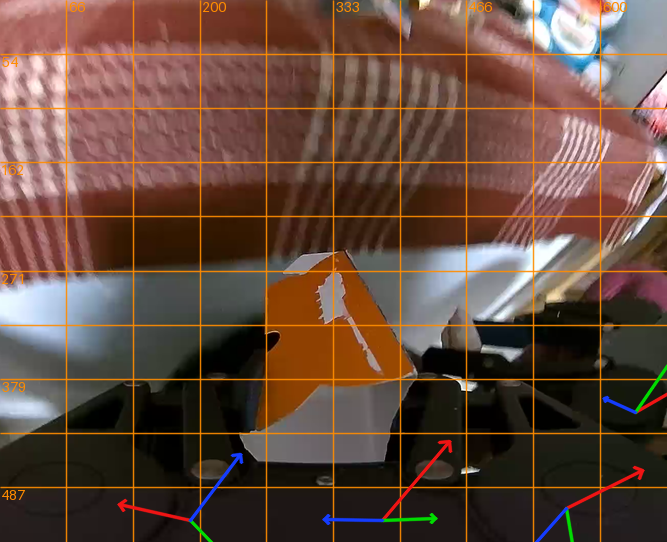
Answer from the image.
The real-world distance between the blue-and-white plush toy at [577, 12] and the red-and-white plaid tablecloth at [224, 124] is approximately 65.4 cm.
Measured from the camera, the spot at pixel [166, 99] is 15.4 cm away.
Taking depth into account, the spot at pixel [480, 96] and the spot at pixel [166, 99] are 18.4 cm apart.
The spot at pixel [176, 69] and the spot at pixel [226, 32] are 4.0 cm apart.
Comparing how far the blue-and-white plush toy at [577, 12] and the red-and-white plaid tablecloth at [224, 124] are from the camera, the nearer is the red-and-white plaid tablecloth.
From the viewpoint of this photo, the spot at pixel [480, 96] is 21.2 cm away.
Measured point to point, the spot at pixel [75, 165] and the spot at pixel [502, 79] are 28.8 cm apart.
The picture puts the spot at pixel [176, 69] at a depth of 14.8 cm.
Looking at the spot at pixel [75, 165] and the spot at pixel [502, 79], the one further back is the spot at pixel [502, 79].
